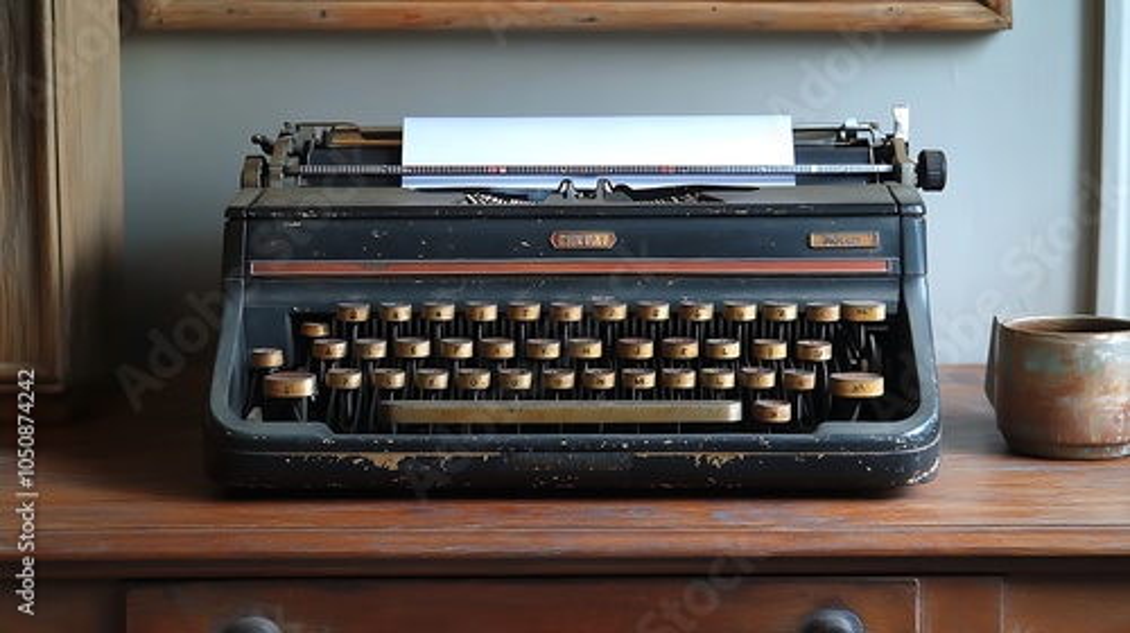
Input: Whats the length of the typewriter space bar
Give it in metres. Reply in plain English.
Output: At its longest, the typewriter space bar measures roughly 0.174 m.
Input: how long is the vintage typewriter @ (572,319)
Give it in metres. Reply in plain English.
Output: The estimate for the length of the vintage typewriter @ (572,319) is 0.359 m.
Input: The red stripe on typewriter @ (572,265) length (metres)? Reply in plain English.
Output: Along its longest axis, the red stripe on typewriter @ (572,265) measures 0.329 m.
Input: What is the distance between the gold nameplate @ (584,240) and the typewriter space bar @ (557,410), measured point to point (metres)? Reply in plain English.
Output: The Euclidean distance from the gold nameplate @ (584,240) to the typewriter space bar @ (557,410) measures 0.098 m.
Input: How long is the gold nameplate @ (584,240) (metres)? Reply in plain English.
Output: Lengthwise, the gold nameplate @ (584,240) comes in at around 0.034 m.
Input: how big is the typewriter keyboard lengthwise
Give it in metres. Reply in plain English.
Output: The object referred to as the typewriter keyboard is roughly 0.324 m long.
